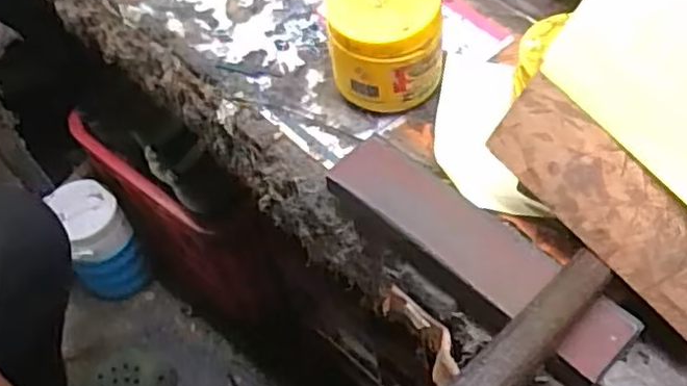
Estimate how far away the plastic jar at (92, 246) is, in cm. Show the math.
Opposite edges: (74, 180), (124, 299)
True size ≈ 21.6 cm
Size in the image = √((124 - 74)² + (299 - 180)²) = 129 px
Focal length ≈ 680 px
Distance = focal length · true size / size in the image = 680 · 21.6 / 129 = 113.9 cm
